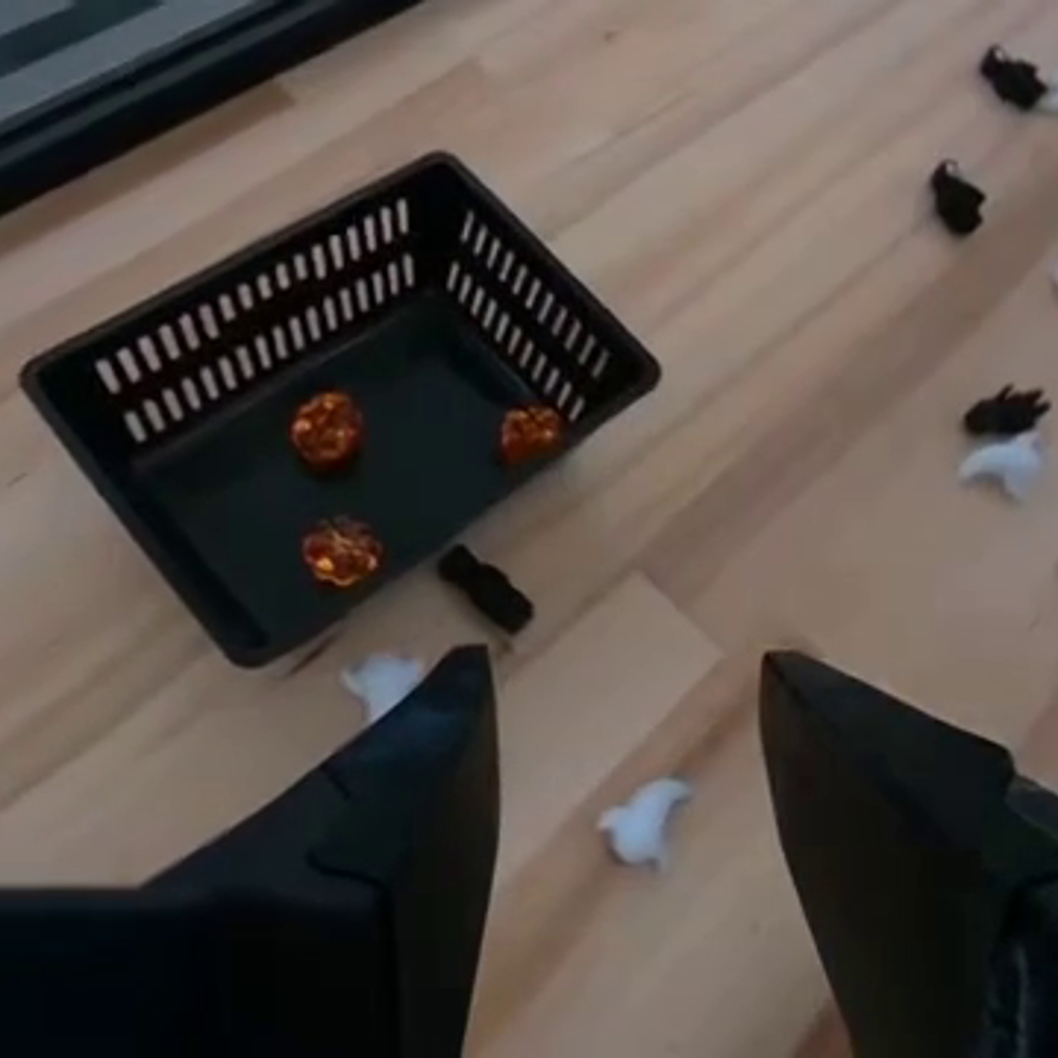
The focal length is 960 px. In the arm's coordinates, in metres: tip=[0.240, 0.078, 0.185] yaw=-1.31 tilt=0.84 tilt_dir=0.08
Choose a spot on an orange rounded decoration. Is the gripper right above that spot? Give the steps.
Orange rounded decoration: pixel (327, 427)
Where the gripper would land: (475, 902)
Error right in the image ~ -0.058 m
Error up in the image ~ 0.147 m
Image right, in the arm's axes = (cos(yaw), sin(yaw)) = (cos(-1.31), sin(-1.31)) = (0.258, -0.966)
Image up, in the arm's axes = (-sin(yaw), cos(yaw)) = (0.966, 0.258)
Move = error right * image right + error up * image up = -0.058 * (0.258, -0.966) + 0.147 * (0.966, 0.258) = (0.127, 0.094) m
Target = tip + move = (0.240, 0.078) + (0.127, 0.094) = (0.367, 0.172) m
Length of the move = sqrt(0.127**2 + 0.094**2) = 0.158 m
Lined up (within 0.02 m)? 0.158 >= 0.02, so no
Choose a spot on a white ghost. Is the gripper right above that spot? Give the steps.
White ghost: pixel (633, 821)
Where the gripper would land: (475, 902)
Error right in the image ~ 0.045 m
Error up in the image ~ 0.022 m
Image right, in the arm's axes = (cos(yaw), sin(yaw)) = (cos(-1.31), sin(-1.31)) = (0.258, -0.966)
Image up, in the arm's axes = (-sin(yaw), cos(yaw)) = (0.966, 0.258)
Move = error right * image right + error up * image up = 0.045 * (0.258, -0.966) + 0.022 * (0.966, 0.258) = (0.033, -0.038) m
Target = tip + move = (0.240, 0.078) + (0.033, -0.038) = (0.273, 0.040) m
Length of the move = sqrt(0.033**2 + (-0.038)**2) = 0.050 m
Lined up (within 0.02 m)? 0.050 >= 0.02, so no
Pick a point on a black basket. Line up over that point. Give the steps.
Black basket: pixel (404, 304)
Where the gripper would land: (475, 902)
Error right in the image ~ -0.037 m
Error up in the image ~ 0.207 m
Image right, in the arm's axes = (cos(yaw), sin(yaw)) = (cos(-1.31), sin(-1.31)) = (0.258, -0.966)
Image up, in the arm's axes = (-sin(yaw), cos(yaw)) = (0.966, 0.258)
Move = error right * image right + error up * image up = -0.037 * (0.258, -0.966) + 0.207 * (0.966, 0.258) = (0.190, 0.089) m
Target = tip + move = (0.240, 0.078) + (0.190, 0.089) = (0.430, 0.167) m
Length of the move = sqrt(0.190**2 + 0.089**2) = 0.210 m
Lined up before the move (within 0.02 m)? 0.210 >= 0.02, so no
